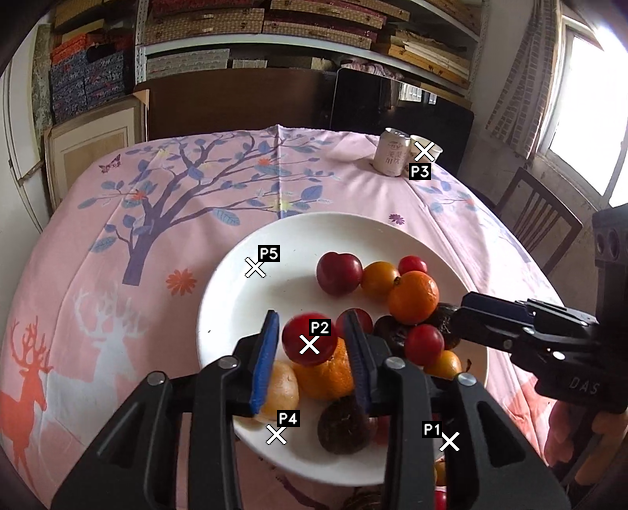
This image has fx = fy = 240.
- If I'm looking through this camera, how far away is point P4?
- roughly 128mm
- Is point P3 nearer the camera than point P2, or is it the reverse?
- point P2
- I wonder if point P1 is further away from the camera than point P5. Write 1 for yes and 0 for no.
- 0
